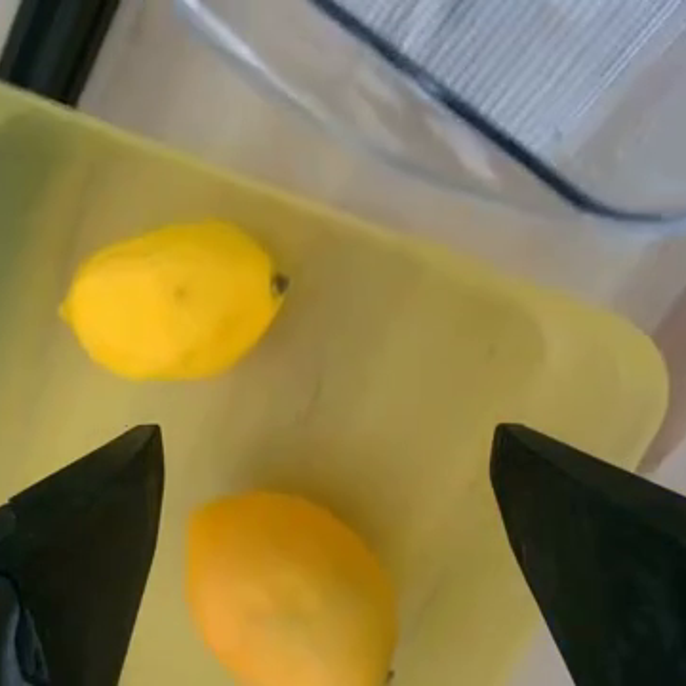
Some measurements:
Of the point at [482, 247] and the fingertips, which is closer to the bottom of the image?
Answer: The fingertips are closer to the bottom edge than the point at [482, 247].
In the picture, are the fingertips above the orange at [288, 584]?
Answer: Yes.
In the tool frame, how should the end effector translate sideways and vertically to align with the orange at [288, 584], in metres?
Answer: It's 0.005 m left and 0.069 m down.
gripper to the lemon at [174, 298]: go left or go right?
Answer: Easy: left.
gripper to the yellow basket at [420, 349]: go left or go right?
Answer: Easy: right.
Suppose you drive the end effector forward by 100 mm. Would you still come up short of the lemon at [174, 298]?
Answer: No.
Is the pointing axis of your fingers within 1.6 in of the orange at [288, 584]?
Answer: No.
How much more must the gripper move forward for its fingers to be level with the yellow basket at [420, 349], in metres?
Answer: About 0.093 m along the axis.
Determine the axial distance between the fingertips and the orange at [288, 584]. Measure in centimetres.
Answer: Approximately 4.8 cm.
